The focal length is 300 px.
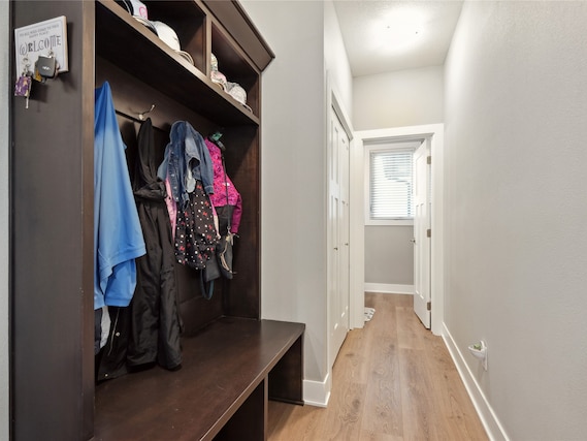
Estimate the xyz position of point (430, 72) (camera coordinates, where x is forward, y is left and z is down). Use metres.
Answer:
(2.98, -1.39, -1.49)

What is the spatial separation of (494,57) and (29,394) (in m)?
2.30

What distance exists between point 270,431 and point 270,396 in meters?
0.27

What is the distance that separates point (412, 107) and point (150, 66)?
260cm

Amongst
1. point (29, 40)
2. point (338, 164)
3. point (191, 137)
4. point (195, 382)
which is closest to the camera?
point (29, 40)

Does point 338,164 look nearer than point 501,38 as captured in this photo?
No

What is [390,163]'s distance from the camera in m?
4.62

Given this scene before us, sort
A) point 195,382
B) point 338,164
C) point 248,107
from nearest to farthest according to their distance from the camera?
1. point 195,382
2. point 248,107
3. point 338,164

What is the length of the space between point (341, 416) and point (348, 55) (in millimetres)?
2929

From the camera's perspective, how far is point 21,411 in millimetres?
860

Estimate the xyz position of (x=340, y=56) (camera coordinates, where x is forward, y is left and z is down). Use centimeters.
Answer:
(247, -40, -136)

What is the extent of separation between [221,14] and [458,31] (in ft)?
6.40

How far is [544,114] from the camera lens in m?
1.03

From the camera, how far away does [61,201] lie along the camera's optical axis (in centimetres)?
81

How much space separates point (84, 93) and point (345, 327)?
2566 mm

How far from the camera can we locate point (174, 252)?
1.37 m

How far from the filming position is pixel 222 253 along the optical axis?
1636mm

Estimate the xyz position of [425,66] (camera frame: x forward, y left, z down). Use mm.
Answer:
(3001, -1347, -1564)

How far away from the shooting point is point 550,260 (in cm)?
98

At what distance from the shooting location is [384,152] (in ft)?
15.1

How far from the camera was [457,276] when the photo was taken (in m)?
2.29

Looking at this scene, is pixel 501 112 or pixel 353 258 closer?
pixel 501 112

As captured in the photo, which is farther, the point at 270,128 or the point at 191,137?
the point at 270,128
